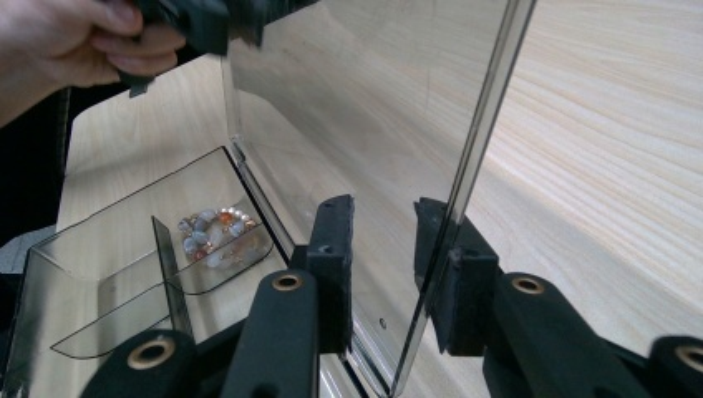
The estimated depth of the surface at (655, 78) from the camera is 23.9 centimeters.
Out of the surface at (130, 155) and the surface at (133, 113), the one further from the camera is the surface at (133, 113).
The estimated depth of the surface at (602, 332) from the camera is 14.5 centimeters.
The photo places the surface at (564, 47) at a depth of 29.1 centimeters.
